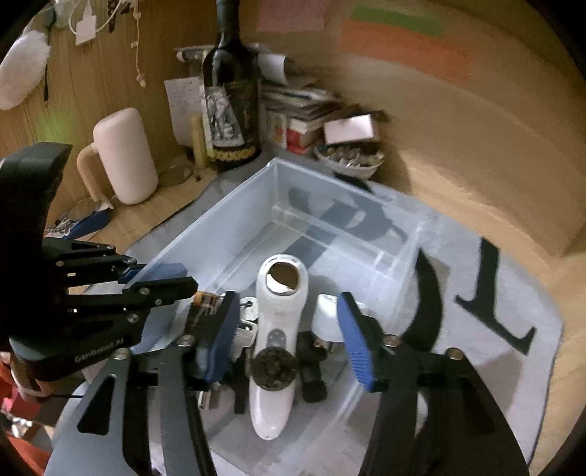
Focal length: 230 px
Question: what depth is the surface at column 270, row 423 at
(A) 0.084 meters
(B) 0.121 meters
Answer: (B)

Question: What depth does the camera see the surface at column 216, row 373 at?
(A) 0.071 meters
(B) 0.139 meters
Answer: (A)

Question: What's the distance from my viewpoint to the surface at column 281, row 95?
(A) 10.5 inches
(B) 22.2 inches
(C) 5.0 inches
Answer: (A)

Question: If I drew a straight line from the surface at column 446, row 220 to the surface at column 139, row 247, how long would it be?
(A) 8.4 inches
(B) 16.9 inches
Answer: (B)

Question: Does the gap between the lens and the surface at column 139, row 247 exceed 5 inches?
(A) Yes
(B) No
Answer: (A)

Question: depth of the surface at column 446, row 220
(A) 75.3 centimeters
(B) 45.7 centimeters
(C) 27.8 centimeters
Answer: (C)

